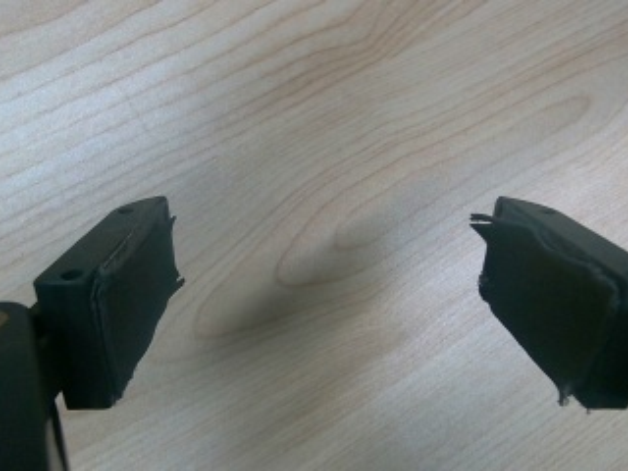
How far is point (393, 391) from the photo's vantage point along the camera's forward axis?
0.440 feet

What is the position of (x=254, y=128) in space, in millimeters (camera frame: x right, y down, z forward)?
(-19, -35, 138)

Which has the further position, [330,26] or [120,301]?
[330,26]

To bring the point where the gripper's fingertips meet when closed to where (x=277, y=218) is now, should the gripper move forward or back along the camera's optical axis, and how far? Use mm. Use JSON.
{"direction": "forward", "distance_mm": 28}

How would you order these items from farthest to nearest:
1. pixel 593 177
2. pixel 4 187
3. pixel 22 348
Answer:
pixel 593 177, pixel 4 187, pixel 22 348

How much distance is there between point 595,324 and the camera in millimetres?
72

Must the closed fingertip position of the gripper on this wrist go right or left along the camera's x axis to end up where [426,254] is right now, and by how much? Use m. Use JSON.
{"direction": "right", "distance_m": 0.035}

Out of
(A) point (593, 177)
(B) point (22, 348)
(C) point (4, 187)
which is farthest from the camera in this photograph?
(A) point (593, 177)

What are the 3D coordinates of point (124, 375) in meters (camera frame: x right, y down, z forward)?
(-0.035, 0.026, 0.077)

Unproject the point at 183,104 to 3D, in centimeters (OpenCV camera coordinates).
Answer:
(-4.2, -4.2, 13.6)

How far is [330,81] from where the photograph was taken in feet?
0.466

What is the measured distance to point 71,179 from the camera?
0.427 ft

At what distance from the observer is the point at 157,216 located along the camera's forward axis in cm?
9.7

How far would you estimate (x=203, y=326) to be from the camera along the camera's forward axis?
130mm

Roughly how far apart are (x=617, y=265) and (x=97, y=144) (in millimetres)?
138

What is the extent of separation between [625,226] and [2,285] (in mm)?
202

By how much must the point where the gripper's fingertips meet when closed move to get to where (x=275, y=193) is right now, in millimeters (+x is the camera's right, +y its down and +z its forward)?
(-14, -9, 28)

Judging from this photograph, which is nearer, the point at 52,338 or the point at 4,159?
the point at 52,338

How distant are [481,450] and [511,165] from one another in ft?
0.304

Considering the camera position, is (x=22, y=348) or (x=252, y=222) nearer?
(x=22, y=348)

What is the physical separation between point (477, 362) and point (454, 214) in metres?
0.048

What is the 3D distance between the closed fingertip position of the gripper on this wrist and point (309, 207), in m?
0.030

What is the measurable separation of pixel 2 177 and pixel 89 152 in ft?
0.089

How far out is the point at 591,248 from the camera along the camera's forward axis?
7.8 cm

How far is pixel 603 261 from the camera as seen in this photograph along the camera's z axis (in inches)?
2.90

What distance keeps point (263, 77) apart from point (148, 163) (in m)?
0.047

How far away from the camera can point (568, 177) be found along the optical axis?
0.483 feet
